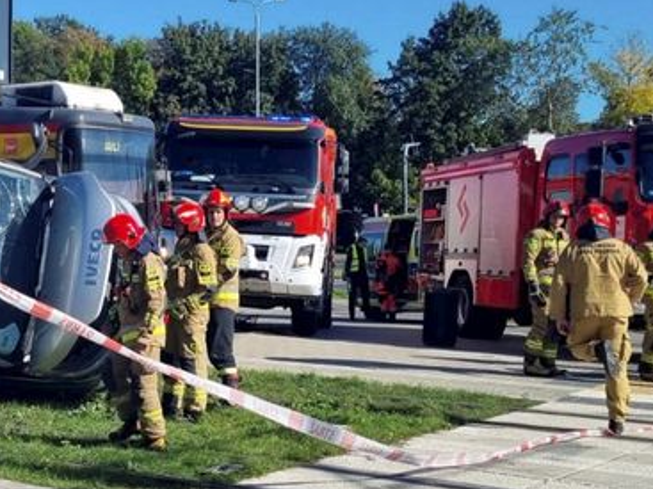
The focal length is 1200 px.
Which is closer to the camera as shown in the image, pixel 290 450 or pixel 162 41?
pixel 290 450

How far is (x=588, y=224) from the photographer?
384 inches

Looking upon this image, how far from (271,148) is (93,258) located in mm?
8094

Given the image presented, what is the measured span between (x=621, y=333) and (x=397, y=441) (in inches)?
79.9

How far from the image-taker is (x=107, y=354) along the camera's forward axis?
959 cm

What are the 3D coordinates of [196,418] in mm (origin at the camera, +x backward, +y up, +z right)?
(-9493, -1386, -1033)

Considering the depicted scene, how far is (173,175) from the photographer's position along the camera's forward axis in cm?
1751

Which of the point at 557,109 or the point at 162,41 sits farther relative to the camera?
the point at 162,41

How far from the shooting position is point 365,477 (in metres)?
7.66

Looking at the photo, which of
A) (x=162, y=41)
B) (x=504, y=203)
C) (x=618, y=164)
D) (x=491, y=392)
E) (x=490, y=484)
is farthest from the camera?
(x=162, y=41)

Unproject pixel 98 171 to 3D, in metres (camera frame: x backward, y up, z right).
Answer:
(-15.98, 0.98, -3.06)

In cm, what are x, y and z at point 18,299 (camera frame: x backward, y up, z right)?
(-688, -32, -178)

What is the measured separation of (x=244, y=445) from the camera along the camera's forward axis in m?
8.55

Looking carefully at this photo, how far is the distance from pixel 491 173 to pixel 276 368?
20.0 ft

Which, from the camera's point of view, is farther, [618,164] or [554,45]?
[554,45]

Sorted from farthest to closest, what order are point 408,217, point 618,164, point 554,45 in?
point 554,45, point 408,217, point 618,164

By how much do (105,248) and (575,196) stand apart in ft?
26.1

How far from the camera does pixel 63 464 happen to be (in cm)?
768

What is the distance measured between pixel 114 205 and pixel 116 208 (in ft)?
0.14

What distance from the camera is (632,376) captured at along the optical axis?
13.9 meters

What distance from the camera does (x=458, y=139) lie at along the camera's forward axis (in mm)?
70540

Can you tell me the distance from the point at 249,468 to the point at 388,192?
62.6 meters

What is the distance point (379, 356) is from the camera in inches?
611
